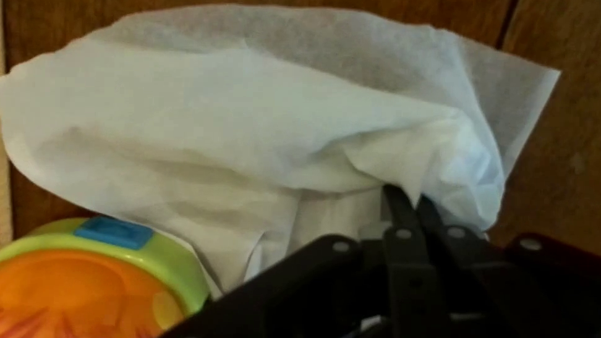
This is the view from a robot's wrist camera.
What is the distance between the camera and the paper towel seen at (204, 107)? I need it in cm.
Maybe 15.4cm.

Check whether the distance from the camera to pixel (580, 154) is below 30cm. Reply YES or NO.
YES

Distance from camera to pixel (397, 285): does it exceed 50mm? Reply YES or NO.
YES

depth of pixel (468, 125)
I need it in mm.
Pixel (468, 125) sits about 142mm away.

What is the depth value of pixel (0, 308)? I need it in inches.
It's roughly 5.5in from the lens.

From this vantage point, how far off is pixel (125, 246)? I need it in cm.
Roughly 16.0cm from the viewpoint.

